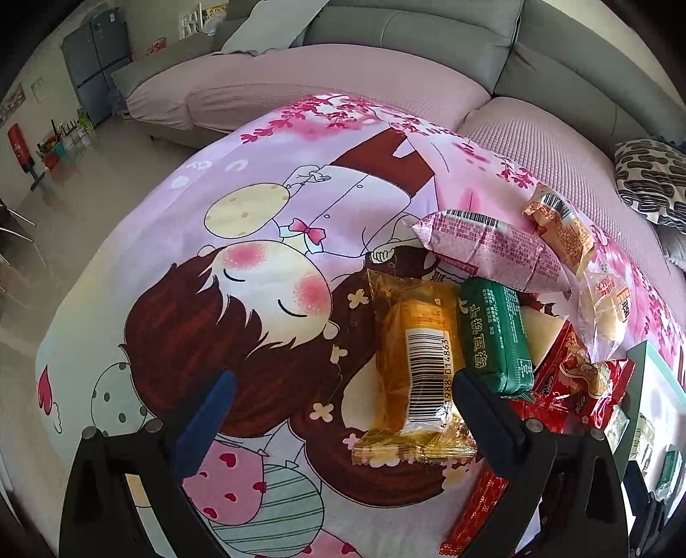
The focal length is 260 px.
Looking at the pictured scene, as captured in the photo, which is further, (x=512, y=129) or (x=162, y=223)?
(x=512, y=129)

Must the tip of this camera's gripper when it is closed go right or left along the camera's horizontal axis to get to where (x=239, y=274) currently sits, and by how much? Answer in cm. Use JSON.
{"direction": "left", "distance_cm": 7.0}

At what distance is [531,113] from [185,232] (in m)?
0.79

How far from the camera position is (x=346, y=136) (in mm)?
248

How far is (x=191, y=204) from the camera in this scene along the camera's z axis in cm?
19.8

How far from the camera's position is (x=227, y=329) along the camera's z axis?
156 millimetres

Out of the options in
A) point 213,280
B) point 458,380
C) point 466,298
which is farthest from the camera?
point 213,280

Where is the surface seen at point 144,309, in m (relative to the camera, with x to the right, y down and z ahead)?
(-0.146, 0.010, 0.155)

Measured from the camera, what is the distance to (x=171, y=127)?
2.291 feet

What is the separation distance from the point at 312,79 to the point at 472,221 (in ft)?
1.72

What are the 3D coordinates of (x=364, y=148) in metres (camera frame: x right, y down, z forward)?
(0.022, -0.149, 0.236)

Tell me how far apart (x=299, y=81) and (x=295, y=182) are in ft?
1.38

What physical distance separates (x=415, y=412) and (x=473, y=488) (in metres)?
0.09

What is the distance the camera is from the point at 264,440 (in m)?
0.13

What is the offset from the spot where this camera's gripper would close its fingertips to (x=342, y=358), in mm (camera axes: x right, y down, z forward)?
(0, 4, 28)

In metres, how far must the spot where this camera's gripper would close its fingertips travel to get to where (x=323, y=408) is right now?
0.04

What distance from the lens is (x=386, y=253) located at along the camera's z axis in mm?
184

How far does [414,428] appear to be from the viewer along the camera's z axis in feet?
0.35

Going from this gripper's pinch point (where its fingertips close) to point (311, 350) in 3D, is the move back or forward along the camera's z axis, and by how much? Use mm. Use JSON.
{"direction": "forward", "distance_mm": 28}

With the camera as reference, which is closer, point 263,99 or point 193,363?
point 193,363

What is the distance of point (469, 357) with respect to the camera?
0.434ft

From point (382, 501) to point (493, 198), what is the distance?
27.4cm

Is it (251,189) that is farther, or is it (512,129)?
(512,129)

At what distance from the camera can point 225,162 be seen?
0.22m

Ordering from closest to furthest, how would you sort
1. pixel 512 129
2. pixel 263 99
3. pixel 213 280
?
pixel 213 280 < pixel 512 129 < pixel 263 99

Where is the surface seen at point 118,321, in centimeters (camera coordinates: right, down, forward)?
(-17.3, 2.0, 14.9)

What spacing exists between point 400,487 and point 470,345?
9.2 centimetres
